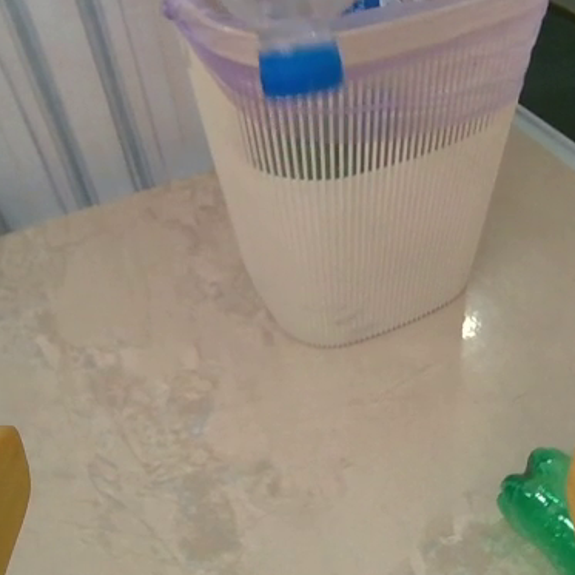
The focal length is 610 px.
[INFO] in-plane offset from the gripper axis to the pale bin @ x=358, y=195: Right: 4.0 cm and down: 8.6 cm.
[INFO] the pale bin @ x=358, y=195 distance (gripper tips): 32.2 cm.
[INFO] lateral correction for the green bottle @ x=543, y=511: Right: 15.5 cm.
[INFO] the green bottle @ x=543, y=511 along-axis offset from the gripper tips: 19.5 cm.
